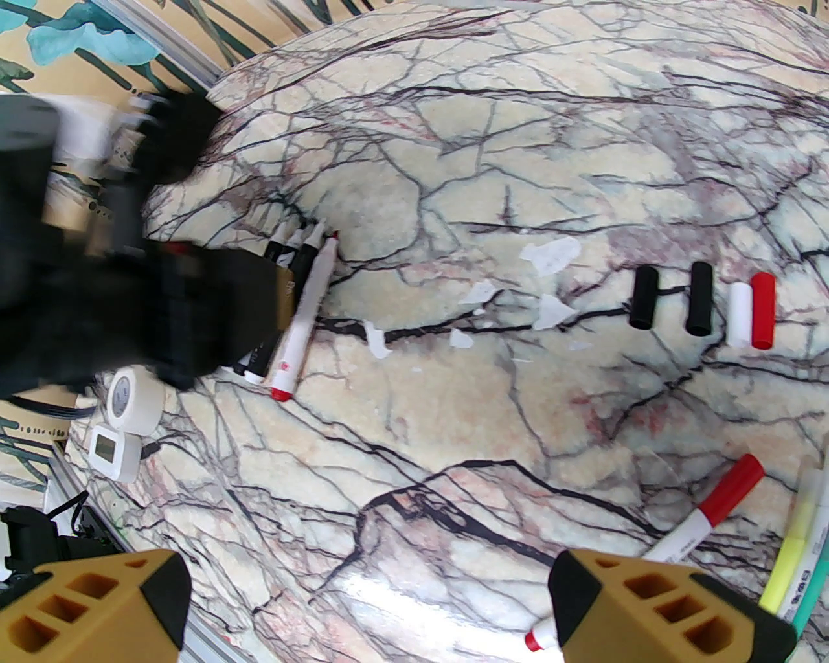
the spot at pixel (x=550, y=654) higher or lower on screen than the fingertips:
lower
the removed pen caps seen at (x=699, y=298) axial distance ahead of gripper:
0.104 m
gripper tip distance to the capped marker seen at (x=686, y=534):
0.155 m
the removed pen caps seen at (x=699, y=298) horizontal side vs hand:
right
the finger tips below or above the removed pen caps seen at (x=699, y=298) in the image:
below
